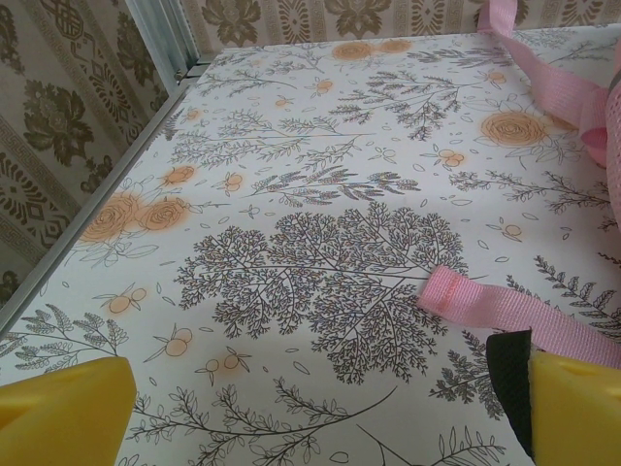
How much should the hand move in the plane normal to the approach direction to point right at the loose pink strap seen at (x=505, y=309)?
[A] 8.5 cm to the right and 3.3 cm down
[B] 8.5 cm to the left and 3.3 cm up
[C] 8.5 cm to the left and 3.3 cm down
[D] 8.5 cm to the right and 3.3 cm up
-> [A] 8.5 cm to the right and 3.3 cm down
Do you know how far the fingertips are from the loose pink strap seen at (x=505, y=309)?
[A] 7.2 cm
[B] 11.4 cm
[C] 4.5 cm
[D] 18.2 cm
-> [B] 11.4 cm
